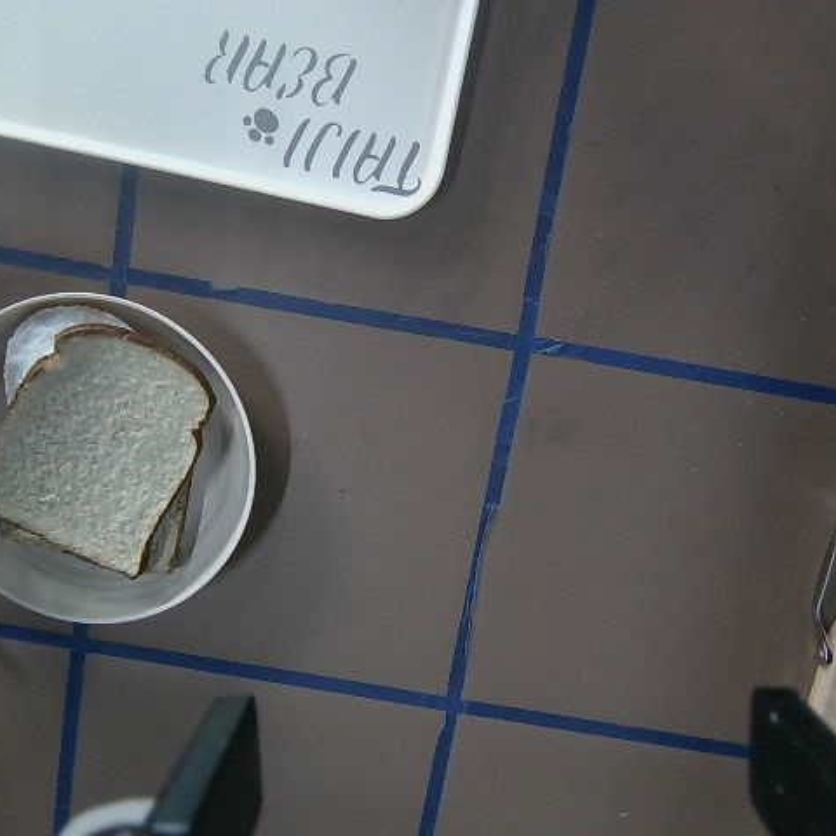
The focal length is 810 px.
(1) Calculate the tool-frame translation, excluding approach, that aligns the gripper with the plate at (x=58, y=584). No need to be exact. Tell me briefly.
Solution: Shift 25 cm to the left and 8 cm down.
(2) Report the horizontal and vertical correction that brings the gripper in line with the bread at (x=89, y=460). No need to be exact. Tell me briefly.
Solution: 21 cm to the left and 1 cm up.
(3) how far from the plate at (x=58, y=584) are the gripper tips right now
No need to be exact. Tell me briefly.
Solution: 43 cm away.
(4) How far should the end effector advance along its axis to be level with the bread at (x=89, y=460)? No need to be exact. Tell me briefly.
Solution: About 30 cm.
